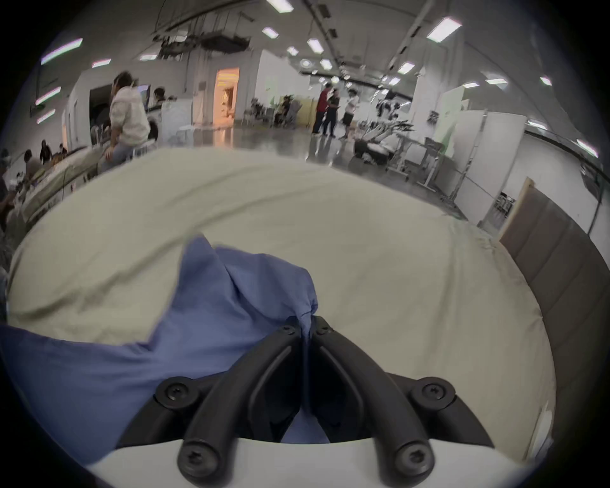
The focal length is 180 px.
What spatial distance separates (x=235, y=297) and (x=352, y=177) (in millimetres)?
592

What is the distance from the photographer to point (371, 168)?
113.55 inches

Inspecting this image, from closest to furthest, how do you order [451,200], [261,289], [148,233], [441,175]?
[261,289] < [148,233] < [451,200] < [441,175]

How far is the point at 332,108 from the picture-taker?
4367mm

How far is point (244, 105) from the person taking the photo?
16.766 ft

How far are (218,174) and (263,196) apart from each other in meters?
0.198

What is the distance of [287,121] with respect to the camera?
529.7 cm

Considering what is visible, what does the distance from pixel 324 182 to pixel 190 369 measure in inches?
21.20

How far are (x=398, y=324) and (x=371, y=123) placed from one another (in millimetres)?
3949

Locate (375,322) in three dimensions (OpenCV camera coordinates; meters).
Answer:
(0.088, 0.098, 0.202)

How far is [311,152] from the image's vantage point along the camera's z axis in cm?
305.5

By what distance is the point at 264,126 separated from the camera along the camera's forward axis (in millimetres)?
5333

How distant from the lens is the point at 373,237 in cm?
34.5

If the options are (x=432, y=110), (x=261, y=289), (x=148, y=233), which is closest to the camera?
(x=261, y=289)

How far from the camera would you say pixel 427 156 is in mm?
3073

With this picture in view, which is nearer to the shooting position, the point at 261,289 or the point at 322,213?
the point at 261,289

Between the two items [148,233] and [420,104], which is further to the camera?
[420,104]

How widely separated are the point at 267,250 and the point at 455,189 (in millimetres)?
3389

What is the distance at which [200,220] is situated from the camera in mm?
296

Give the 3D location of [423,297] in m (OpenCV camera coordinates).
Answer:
(0.190, 0.086, 0.242)

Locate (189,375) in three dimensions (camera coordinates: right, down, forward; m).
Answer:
(-0.121, 0.137, 0.132)

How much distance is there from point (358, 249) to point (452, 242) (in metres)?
0.343

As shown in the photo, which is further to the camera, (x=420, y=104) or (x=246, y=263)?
(x=420, y=104)
